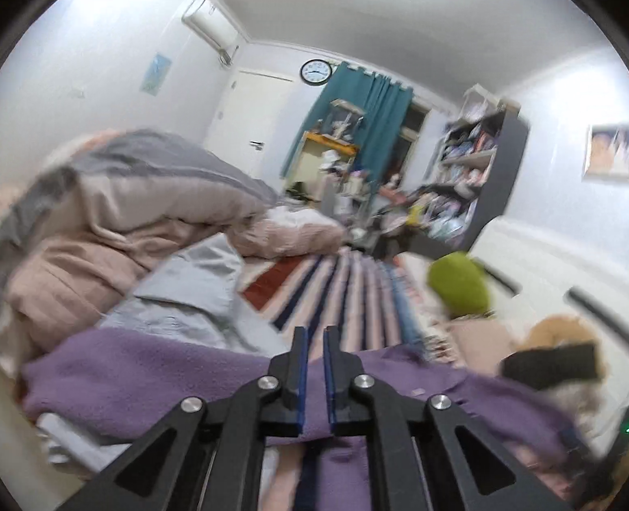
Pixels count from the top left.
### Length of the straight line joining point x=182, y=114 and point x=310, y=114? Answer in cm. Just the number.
162.8

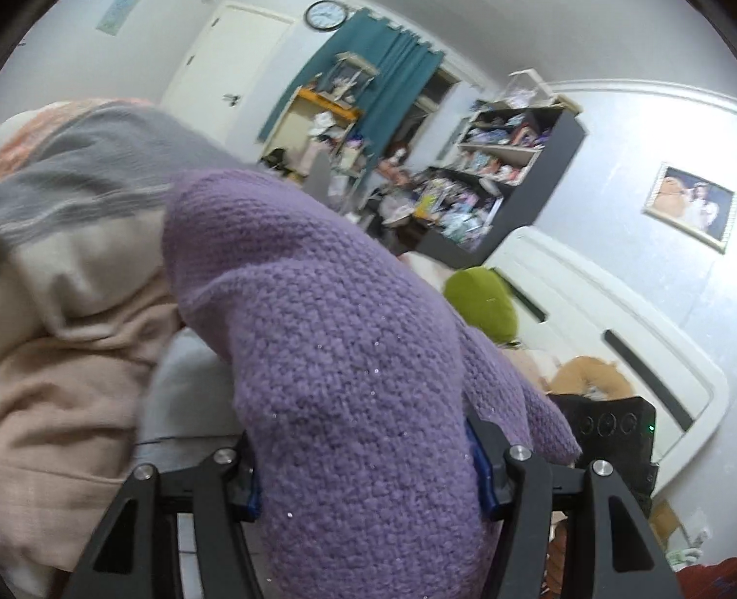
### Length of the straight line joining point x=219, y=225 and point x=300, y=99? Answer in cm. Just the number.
300.3

